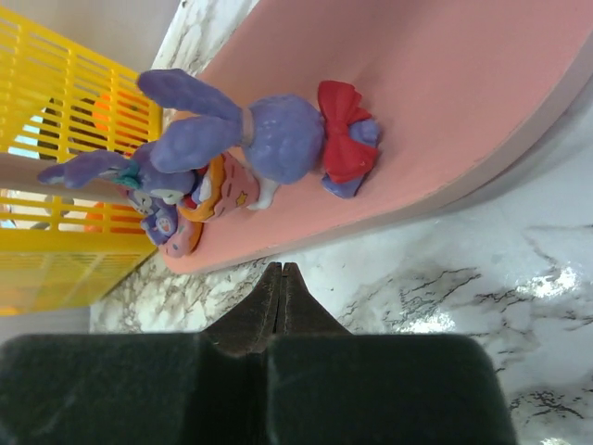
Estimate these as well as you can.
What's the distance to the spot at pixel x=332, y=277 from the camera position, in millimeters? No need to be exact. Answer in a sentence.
The depth is 209mm.

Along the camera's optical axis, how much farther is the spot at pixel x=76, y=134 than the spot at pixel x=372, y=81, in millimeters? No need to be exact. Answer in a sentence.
The spot at pixel x=76, y=134 is 249mm farther back.

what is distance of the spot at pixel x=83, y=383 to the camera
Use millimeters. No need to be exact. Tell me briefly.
Estimated at 31mm.

